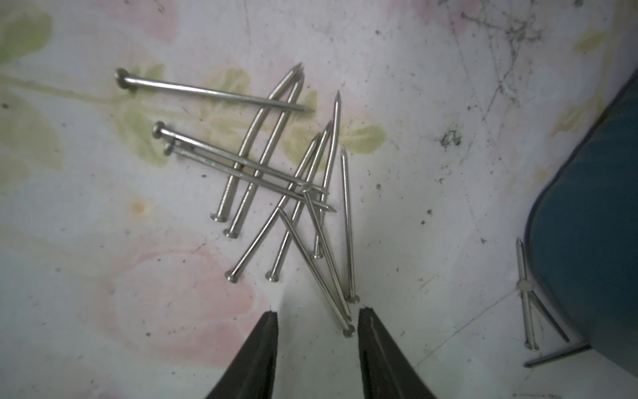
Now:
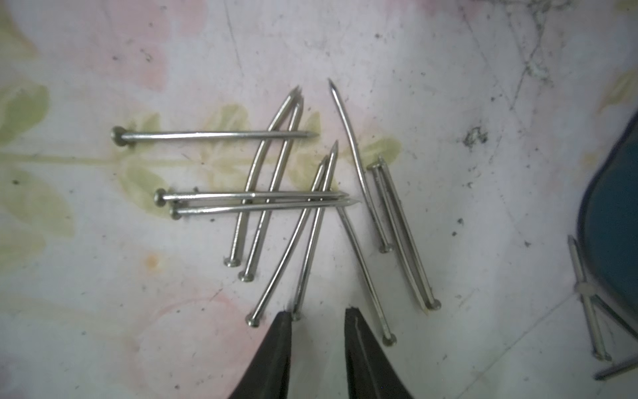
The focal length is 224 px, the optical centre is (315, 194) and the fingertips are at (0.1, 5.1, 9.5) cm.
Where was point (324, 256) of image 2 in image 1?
[306, 225]
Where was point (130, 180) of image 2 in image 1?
[127, 124]
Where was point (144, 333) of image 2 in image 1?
[121, 277]
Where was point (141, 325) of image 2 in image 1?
[119, 268]
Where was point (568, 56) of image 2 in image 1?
[534, 83]
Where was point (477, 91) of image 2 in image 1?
[456, 98]
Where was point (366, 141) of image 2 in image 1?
[356, 126]
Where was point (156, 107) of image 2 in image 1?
[162, 57]
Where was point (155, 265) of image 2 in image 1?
[141, 211]
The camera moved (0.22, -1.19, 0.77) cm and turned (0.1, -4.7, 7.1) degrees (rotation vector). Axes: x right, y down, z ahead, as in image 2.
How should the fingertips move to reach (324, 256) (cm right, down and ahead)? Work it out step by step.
Match in image 1: (306, 225)
Lens distortion: small
With the camera's turn undone = (306, 225) rotated by (-0.1, 4.7, -7.1) degrees = (328, 225)
Parallax in y = 225 - 256 = -31 px
Pixels from centre = 225 - 194 = 31 px
Depth = (focal length · move down - pixels from centre · move ahead) / parallax = (224 · (-1.19) - 31 · 0.77) / (-31) = (-266.56 - 23.87) / (-31) = -290.43 / (-31) = 9.4 cm
Right of the camera ≈ 0.4 cm
Down from the camera ≈ 2.4 cm
From the fingertips = (right, down, depth) - fingertips = (0.4, 2.4, 9.4) - (0.1, 5.1, 9.5) = (0.3, -2.7, -0.1) cm
Between the fingers? no
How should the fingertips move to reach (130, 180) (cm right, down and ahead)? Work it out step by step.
Match in image 1: (127, 124)
Lens distortion: small, but non-square pixels can throw off triangulation
Depth by eye ≈ 8.8 cm
Right of the camera = (x - centre x) · depth / focal length = (130 - 315) · 8.8 / 224 = -7.3 cm
Down from the camera = (y - centre y) · depth / focal length = (180 - 194) · 8.8 / 224 = -0.6 cm
From the fingertips = (right, down, depth) - fingertips = (-7.3, -0.6, 8.8) - (0.1, 5.1, 9.5) = (-7.4, -5.7, -0.7) cm
Between the fingers? no
